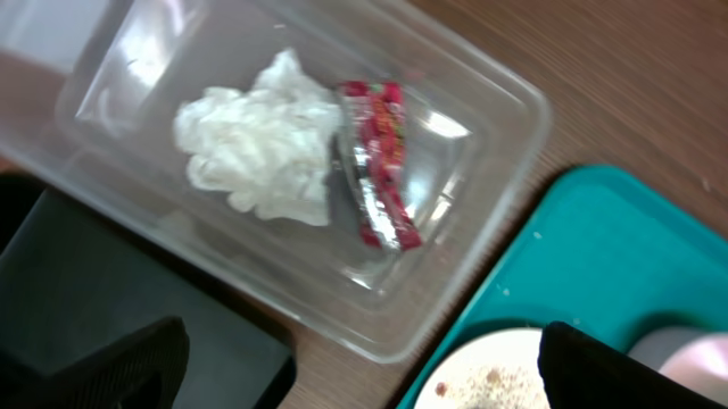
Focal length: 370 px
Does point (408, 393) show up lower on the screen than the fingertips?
yes

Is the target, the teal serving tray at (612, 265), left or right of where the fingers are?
right

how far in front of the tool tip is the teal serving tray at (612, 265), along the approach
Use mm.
198

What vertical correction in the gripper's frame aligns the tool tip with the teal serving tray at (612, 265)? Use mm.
down by 118

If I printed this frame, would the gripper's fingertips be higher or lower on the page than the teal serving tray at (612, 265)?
lower

